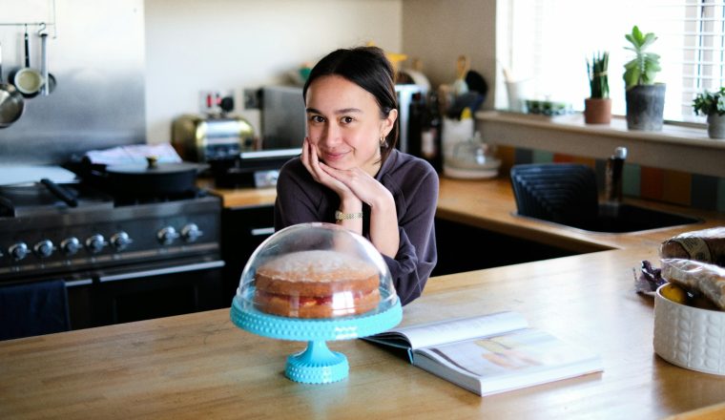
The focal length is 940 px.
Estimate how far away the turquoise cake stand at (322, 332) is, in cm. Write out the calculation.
Opposite edges: (229, 315), (402, 318)
Physical span ≈ 25.8 cm
Span in the image = sqrt((402 - 229)^2 + (318 - 315)^2) = 173 px
Depth = focal length * physical span / span in the image = 940 * 25.8 / 173 = 140.2 cm
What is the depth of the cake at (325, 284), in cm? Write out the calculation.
Opposite edges: (254, 285), (380, 280)
Physical span ≈ 18.8 cm
Span in the image = sqrt((380 - 254)^2 + (285 - 280)^2) = 126 px
Depth = focal length * physical span / span in the image = 940 * 18.8 / 126 = 140.3 cm
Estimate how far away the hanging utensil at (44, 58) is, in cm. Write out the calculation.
Opposite edges: (44, 31), (49, 93)
Physical span ≈ 23.0 cm
Span in the image = sqrt((49 - 44)^2 + (93 - 31)^2) = 62 px
Depth = focal length * physical span / span in the image = 940 * 23.0 / 62 = 348.7 cm
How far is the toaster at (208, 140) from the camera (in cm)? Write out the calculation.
Opposite edges: (170, 137), (256, 140)
Physical span ≈ 34.8 cm
Span in the image = sqrt((256 - 170)^2 + (140 - 137)^2) = 86 px
Depth = focal length * physical span / span in the image = 940 * 34.8 / 86 = 380.4 cm
